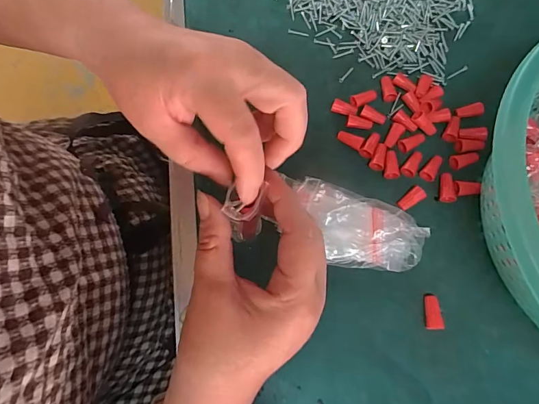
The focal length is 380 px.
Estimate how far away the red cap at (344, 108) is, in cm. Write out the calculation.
Edges: (331, 104), (357, 112)
Actual span ≈ 2.3 cm
Span in the image = sqrt((357 - 331)^2 + (112 - 104)^2) = 27 px
Distance = focal length * actual span / span in the image = 380 * 2.3 / 27 = 32.4 cm
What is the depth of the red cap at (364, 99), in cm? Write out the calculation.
Edges: (350, 103), (376, 93)
Actual span ≈ 2.6 cm
Span in the image = sqrt((376 - 350)^2 + (103 - 93)^2) = 28 px
Distance = focal length * actual span / span in the image = 380 * 2.6 / 28 = 35.3 cm
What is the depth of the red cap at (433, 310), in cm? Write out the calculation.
Edges: (431, 294), (435, 330)
Actual span ≈ 2.7 cm
Span in the image = sqrt((435 - 431)^2 + (330 - 294)^2) = 36 px
Distance = focal length * actual span / span in the image = 380 * 2.7 / 36 = 28.5 cm
